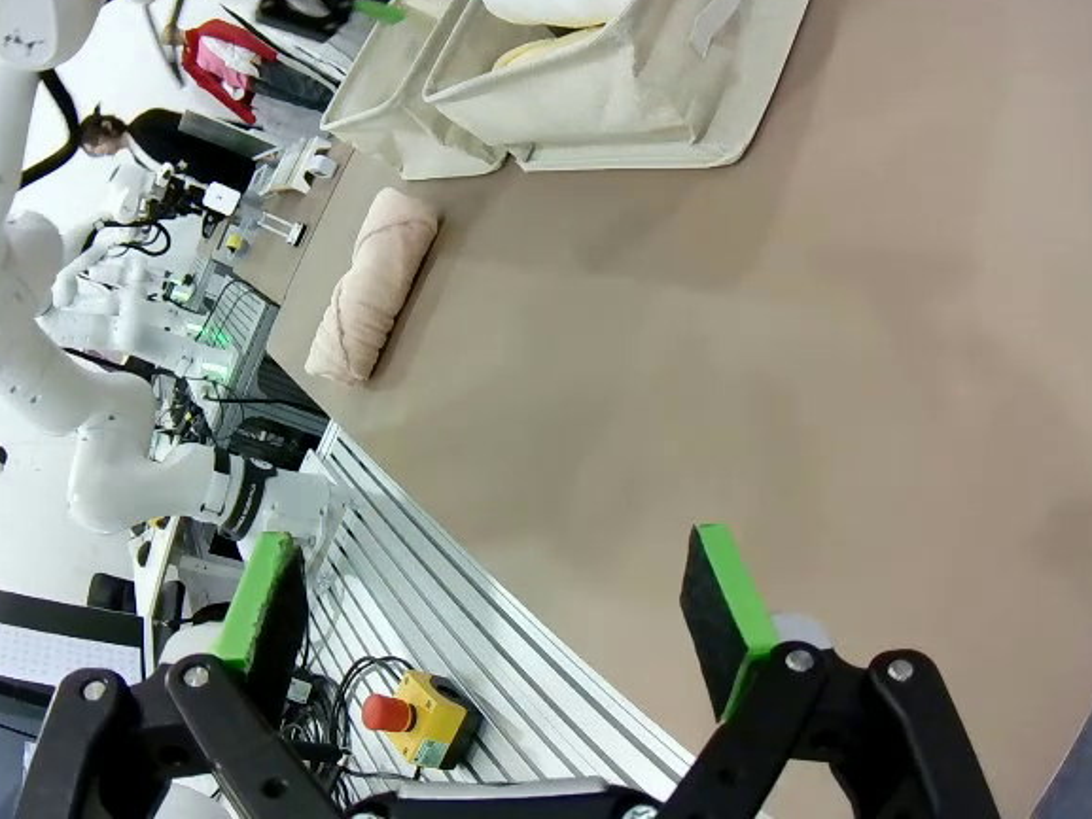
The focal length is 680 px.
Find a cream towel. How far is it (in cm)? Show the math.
Pixel: (398, 231)
Edges: (331, 377), (413, 198)
Apparent size = √((413 − 331)² + (377 − 198)²) = 197 px
Actual size ≈ 21.0 cm
Depth = focal length × actual size / apparent size = 680 × 21.0 / 197 = 72.5 cm
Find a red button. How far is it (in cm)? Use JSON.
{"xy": [387, 714], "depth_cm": 59.8}
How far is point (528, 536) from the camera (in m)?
0.45
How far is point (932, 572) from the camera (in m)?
0.23
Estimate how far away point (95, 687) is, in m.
0.08
